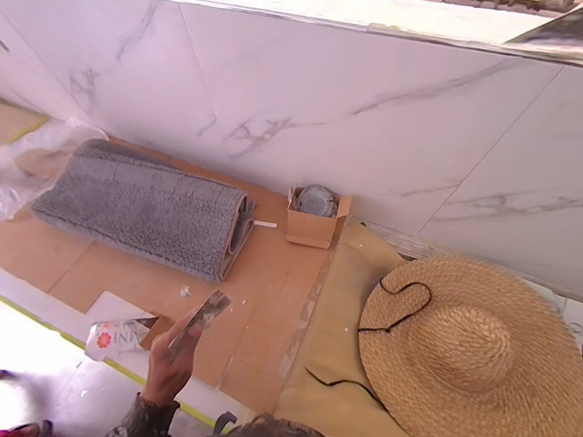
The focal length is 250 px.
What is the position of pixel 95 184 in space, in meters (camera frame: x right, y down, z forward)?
(-0.622, -0.108, 0.795)

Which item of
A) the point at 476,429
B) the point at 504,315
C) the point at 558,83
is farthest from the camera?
the point at 504,315

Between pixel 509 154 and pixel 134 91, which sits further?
pixel 134 91

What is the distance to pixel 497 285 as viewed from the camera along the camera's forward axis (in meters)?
0.650

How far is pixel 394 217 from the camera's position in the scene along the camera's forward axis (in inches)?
27.25

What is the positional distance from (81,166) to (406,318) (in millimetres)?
1100

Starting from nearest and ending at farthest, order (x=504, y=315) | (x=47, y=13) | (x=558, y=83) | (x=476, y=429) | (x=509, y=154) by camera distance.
1. (x=558, y=83)
2. (x=509, y=154)
3. (x=476, y=429)
4. (x=504, y=315)
5. (x=47, y=13)

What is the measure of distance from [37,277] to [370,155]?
1096 mm

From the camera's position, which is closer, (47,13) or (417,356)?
(417,356)

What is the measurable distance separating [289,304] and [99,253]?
0.608 meters

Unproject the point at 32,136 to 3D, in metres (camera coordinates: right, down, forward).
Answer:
(-1.075, -0.342, 1.040)

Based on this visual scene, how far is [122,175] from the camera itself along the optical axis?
2.520 ft

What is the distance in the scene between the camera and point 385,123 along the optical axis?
539 mm

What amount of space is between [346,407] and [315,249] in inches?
14.93

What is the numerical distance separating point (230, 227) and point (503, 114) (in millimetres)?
597

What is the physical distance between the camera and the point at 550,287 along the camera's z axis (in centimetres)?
68.3

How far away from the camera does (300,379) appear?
575 millimetres

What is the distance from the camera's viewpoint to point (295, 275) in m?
0.698

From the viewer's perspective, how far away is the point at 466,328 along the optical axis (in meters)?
0.498

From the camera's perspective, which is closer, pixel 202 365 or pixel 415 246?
pixel 202 365

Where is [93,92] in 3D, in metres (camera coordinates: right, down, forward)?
(-0.658, -0.419, 0.835)

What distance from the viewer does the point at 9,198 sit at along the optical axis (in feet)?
2.619
